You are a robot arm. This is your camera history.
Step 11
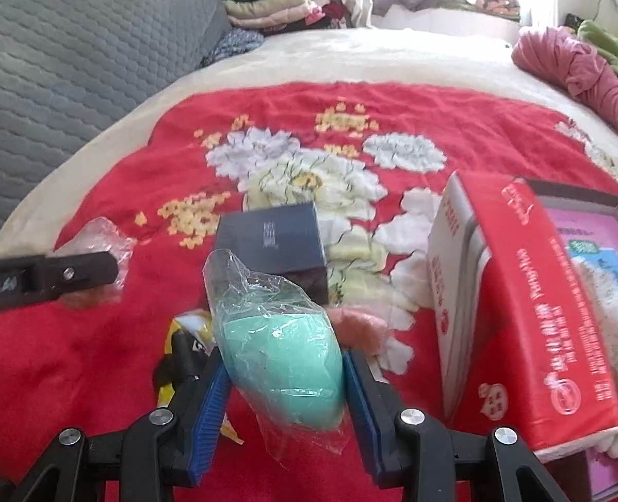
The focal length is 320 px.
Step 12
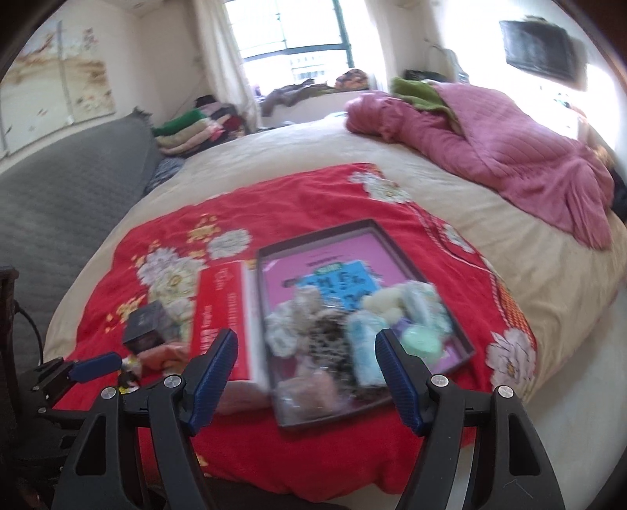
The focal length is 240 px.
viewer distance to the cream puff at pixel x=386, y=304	28.1 centimeters
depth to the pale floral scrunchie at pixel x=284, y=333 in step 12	26.9 centimeters
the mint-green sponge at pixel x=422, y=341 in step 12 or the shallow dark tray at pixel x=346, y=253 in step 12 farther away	The shallow dark tray
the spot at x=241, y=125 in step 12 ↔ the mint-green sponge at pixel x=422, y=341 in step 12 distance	266.1 centimeters
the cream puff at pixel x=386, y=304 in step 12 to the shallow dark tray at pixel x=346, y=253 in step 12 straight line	15.3 centimeters
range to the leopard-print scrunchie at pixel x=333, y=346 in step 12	24.8 centimeters
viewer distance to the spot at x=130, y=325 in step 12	30.7 centimeters
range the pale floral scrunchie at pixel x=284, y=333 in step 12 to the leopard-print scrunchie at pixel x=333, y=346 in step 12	5.8 centimeters
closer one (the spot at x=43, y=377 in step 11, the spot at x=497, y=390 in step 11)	The spot at x=497, y=390 in step 11
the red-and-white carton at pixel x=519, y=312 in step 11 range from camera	11.9 centimeters
